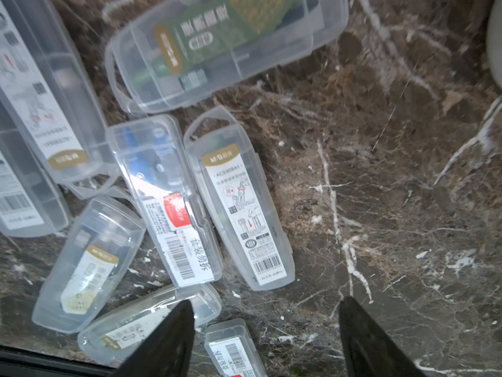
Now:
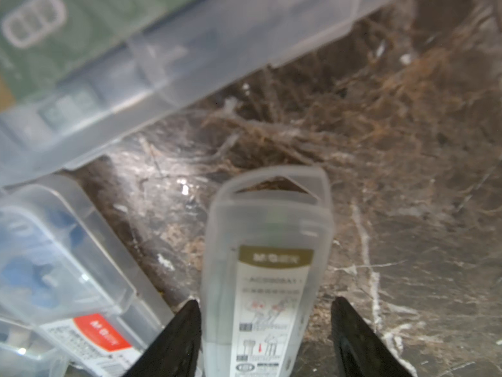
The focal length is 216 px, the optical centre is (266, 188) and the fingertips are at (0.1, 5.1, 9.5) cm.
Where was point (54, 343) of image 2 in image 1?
[146, 216]
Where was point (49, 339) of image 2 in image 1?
[144, 213]
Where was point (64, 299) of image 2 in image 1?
[163, 181]
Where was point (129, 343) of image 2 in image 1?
[189, 221]
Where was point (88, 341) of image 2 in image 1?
[166, 217]
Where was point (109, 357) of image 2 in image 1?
[174, 233]
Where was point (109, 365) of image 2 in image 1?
[172, 240]
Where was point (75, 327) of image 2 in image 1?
[162, 203]
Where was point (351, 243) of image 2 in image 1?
[318, 168]
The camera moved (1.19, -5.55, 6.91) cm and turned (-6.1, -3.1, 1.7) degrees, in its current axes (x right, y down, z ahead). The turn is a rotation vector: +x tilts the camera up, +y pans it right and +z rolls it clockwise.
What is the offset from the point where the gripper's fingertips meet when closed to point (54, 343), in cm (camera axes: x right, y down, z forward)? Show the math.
Same point in image 1: (146, 216)
Lens distortion: small
Corrected for the turn = (146, 216) rotated by (6.1, 3.1, -1.7) degrees = (162, 196)
Disparity in y = 196 − 343 = -147 px
Pixels from centre = 196 − 188 = 8 px
Depth = (focal length × move down − pixels from centre × move ahead) ÷ disparity = (216 × (-5.55) − 8 × 6.91) ÷ (-147) = (-1198.8 − 55.28) ÷ (-147) = -1254.08 ÷ (-147) = 8.5 cm
Right of the camera ≈ -8.3 cm
Down from the camera ≈ 5.8 cm
Offset = (right, down, depth) − fingertips = (-8.3, 5.8, 8.5) − (0.1, 5.1, 9.5) = (-8.4, 0.7, -1.0) cm
Between the fingers? no
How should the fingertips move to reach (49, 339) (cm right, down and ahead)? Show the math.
Same point in image 1: (144, 213)
Lens distortion: small
Corrected for the turn = (144, 213) rotated by (6.1, 3.1, -1.7) degrees = (160, 193)
Disparity in y = 193 − 339 = -146 px
Pixels from centre = 193 − 188 = 5 px
Depth = (focal length × move down − pixels from centre × move ahead) ÷ disparity = (216 × (-5.55) − 5 × 6.91) ÷ (-146) = (-1198.8 − 34.55) ÷ (-146) = -1233.35 ÷ (-146) = 8.4 cm
Right of the camera ≈ -8.5 cm
Down from the camera ≈ 5.5 cm
Offset = (right, down, depth) − fingertips = (-8.5, 5.5, 8.4) − (0.1, 5.1, 9.5) = (-8.6, 0.4, -1.1) cm
Between the fingers? no
